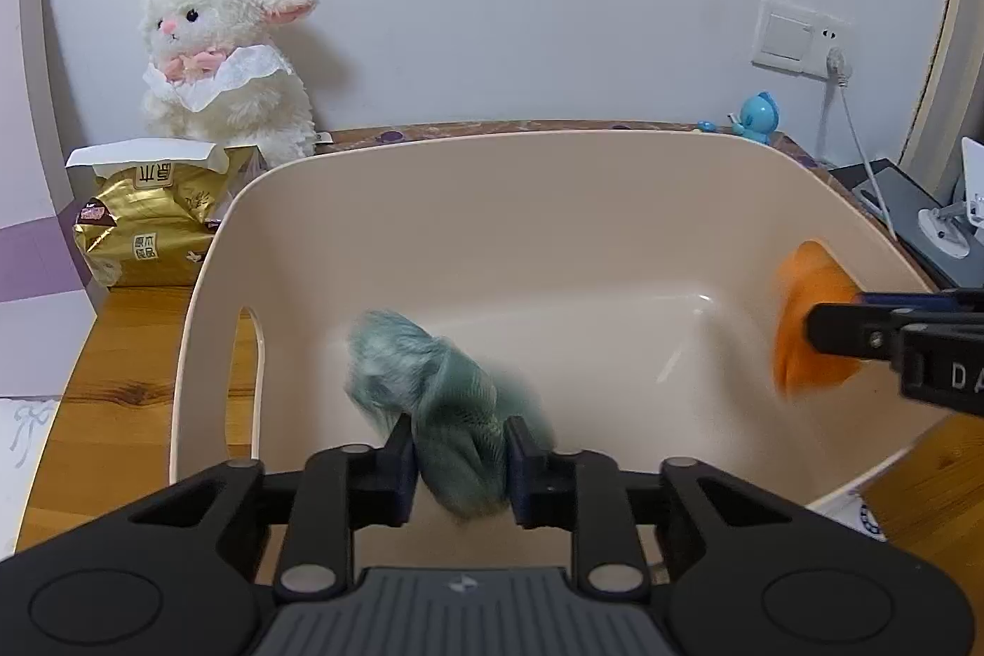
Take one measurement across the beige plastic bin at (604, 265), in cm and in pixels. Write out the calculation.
True span ≈ 15.1 cm
Edge pixels: (556, 433), (567, 132)
Apparent span = √((567 − 556)² + (433 − 132)²) = 301 px
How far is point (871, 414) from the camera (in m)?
0.193
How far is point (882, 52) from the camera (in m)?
0.496
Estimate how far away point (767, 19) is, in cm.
46.8
